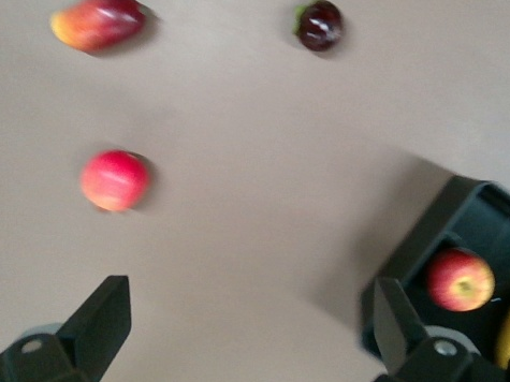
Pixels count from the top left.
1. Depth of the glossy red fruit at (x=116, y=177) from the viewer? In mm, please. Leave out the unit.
520
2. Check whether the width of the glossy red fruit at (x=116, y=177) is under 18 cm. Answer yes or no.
yes
